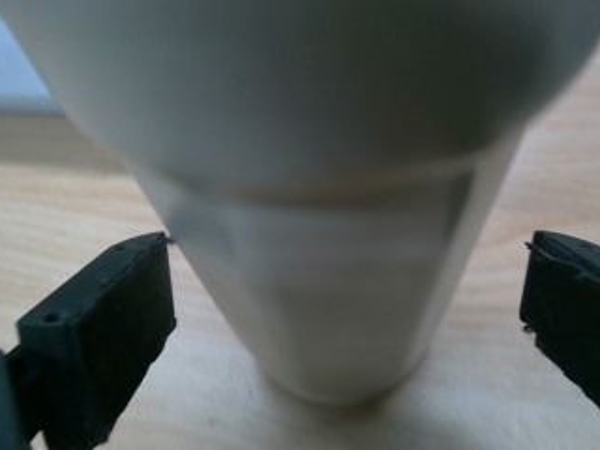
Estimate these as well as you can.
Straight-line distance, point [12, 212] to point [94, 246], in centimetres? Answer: My estimate is 6.7 cm.
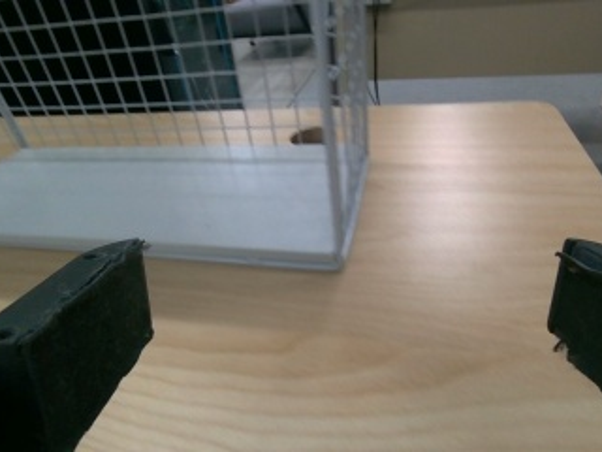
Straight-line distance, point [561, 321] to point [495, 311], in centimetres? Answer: My estimate is 15.9 cm.
